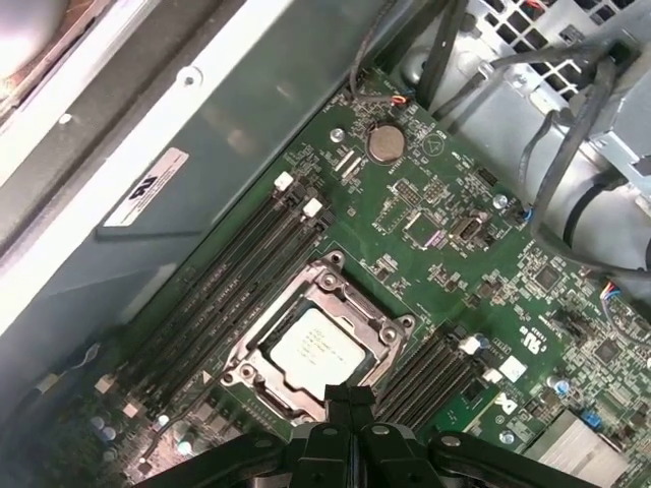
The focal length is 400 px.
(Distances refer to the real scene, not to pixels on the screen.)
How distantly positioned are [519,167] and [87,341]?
0.27m

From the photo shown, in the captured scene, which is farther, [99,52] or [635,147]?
[99,52]

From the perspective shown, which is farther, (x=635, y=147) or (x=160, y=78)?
(x=635, y=147)

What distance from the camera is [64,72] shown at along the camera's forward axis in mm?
250

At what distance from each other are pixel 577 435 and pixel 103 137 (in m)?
0.28

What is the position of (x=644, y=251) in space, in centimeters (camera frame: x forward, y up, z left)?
(25.2, -0.2, -20.2)

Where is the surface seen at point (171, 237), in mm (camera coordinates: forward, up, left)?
(181, 5, 70)

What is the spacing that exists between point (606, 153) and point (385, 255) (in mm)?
117

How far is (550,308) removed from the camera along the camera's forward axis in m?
0.24

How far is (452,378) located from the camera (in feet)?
0.78

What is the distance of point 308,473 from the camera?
9.0 centimetres

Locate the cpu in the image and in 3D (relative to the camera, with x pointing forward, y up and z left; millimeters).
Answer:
[309, 351], at (230, -58, 9)

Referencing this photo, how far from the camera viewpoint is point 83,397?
238 millimetres

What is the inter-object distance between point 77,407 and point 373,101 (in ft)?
0.81

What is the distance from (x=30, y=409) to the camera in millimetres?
193

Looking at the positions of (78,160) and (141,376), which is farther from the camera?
(141,376)

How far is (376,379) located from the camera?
0.24 metres

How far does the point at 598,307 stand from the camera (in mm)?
240
